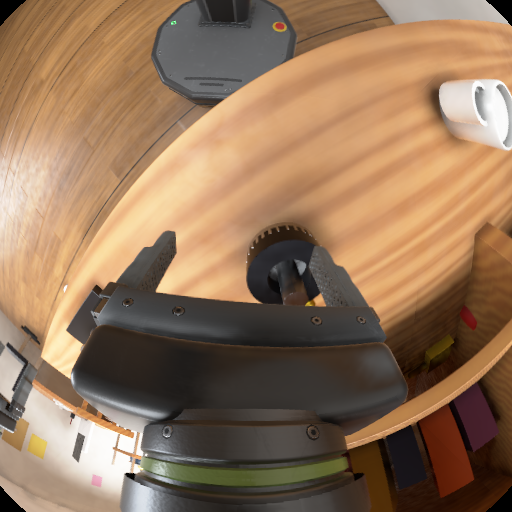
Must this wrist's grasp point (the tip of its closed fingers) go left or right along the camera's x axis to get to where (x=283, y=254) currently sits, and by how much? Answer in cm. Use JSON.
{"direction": "right", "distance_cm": 3.8}

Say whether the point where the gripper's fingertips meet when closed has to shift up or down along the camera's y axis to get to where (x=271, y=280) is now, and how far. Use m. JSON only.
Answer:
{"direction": "down", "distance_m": 0.037}

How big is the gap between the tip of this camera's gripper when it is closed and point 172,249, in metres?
0.057

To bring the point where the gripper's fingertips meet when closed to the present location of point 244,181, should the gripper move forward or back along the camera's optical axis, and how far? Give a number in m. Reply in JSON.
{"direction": "forward", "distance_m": 0.059}

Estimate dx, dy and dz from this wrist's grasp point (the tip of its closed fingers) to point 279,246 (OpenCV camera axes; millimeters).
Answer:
(33, -4, 50)

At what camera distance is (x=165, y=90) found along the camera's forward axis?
2.227 feet

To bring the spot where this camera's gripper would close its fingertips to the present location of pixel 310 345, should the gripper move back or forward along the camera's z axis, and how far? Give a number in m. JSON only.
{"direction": "back", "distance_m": 0.100}

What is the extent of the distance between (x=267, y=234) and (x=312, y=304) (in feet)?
0.400

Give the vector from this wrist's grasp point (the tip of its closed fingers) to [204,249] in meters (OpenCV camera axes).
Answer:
(-0.059, -0.003, 0.103)

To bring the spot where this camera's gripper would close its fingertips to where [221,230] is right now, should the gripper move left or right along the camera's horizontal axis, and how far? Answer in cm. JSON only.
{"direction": "left", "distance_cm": 3.4}

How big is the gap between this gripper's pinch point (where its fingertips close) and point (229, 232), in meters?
0.098

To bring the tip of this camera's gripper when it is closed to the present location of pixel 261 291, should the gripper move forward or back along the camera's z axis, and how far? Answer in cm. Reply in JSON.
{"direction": "forward", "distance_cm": 8.1}

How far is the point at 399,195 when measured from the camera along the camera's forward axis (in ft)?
0.762

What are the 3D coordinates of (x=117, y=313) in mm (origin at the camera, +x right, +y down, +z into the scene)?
(-49, 20, 60)

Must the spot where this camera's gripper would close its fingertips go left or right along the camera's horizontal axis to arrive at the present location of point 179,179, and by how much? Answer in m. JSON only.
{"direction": "left", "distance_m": 0.079}

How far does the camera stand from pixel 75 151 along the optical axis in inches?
29.74

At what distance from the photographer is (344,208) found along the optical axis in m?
0.243

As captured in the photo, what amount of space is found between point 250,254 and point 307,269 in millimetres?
74

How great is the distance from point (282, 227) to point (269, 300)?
0.298ft

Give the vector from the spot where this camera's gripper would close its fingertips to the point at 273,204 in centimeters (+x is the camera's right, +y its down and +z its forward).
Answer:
(2.9, -5.5, 7.5)
